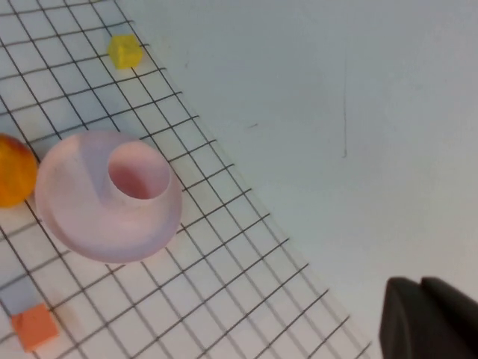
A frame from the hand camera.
[request] How wide is the plate from the gripper's point of view, in centimetres? Number only.
[reply] 18.7
[request] Looking at this photo, what's the depth of the plate, in centimetres? Number only.
[reply] 56.7
[request] What's the depth to the cup, in centimetres? Number only.
[reply] 61.4
